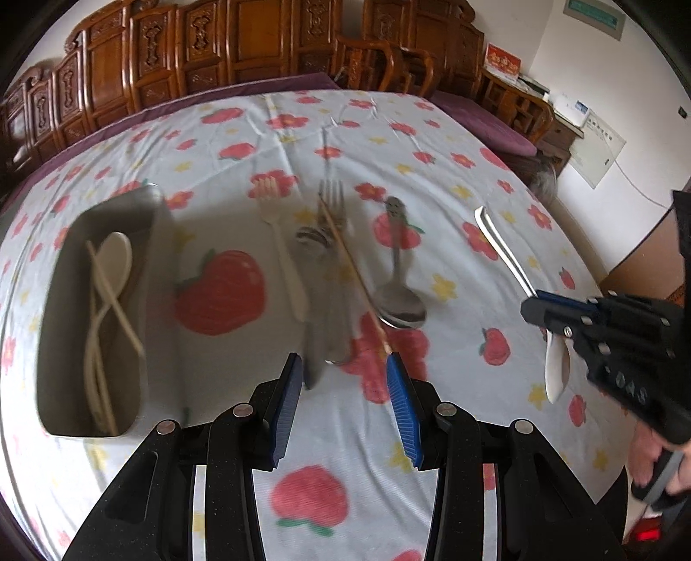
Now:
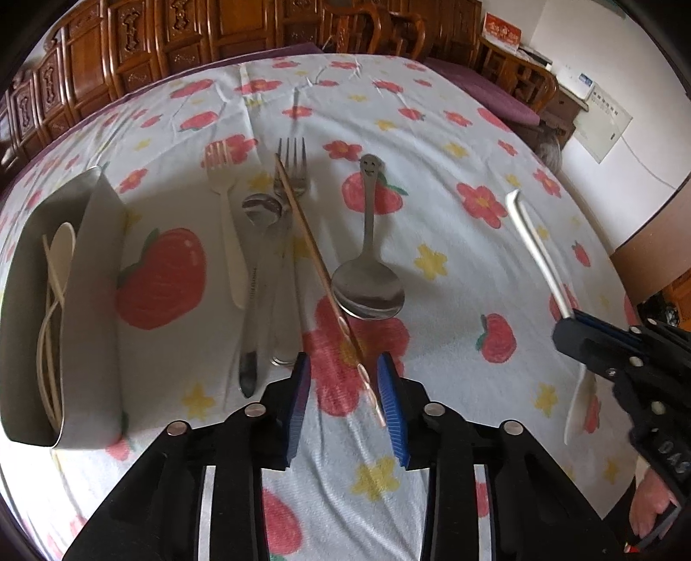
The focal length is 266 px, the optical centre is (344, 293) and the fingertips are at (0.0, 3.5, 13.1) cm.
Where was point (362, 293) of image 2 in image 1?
[397, 310]
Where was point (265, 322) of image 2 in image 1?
[320, 332]
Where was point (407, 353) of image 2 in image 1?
[428, 356]
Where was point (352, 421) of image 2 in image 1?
[389, 408]
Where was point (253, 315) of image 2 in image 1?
[312, 327]
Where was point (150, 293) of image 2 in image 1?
[212, 304]
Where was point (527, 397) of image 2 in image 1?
[521, 393]
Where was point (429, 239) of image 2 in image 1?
[442, 270]
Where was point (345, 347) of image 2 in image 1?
[382, 351]
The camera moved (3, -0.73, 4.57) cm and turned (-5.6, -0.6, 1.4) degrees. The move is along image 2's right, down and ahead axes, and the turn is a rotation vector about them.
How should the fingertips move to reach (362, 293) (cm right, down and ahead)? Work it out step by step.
Same point in image 1: (397, 310)
Lens distortion: small
Without the rotation = (397, 310) rotated by (5.6, 0.6, -1.4) degrees = (400, 283)
Parallax in x = 400 − 362 = 38 px
Pixels from centre = 400 − 344 = 56 px
Depth = (focal length × move right − pixels from centre × move ahead) / parallax = (266 × 3 − 56 × 4.57) / 38 = (798 − 255.92) / 38 = 542.08 / 38 = 14.3 cm
Right of the camera = (x − centre x) × depth / focal length = (362 − 344) × 14.3 / 266 = 1.0 cm
Down from the camera = (y − centre y) × depth / focal length = (293 − 293) × 14.3 / 266 = 0.0 cm
From the fingertips = (right, down, depth) − fingertips = (1.0, 0.0, 14.3) − (0.0, 3.5, 13.1) = (1.0, -3.5, 1.2) cm
Is that point where the fingertips would close? no
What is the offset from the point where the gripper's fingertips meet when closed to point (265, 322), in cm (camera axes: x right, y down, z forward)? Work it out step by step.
Same point in image 1: (320, 332)
Lens distortion: small
Without the rotation = (320, 332) rotated by (5.6, 0.6, -1.4) degrees = (324, 306)
Parallax in x = 324 − 265 = 59 px
Pixels from centre = 324 − 344 = -20 px
Depth = (focal length × move right − pixels from centre × move ahead) / parallax = (266 × 3 − (-20) × 4.57) / 59 = (798 − (-91.4)) / 59 = 889.4 / 59 = 15.1 cm
Right of the camera ≈ -4.7 cm
Down from the camera ≈ 1.7 cm
From the fingertips = (right, down, depth) − fingertips = (-4.7, 1.7, 15.1) − (0.0, 3.5, 13.1) = (-4.7, -1.8, 2.0) cm
Is that point where the fingertips would close? no
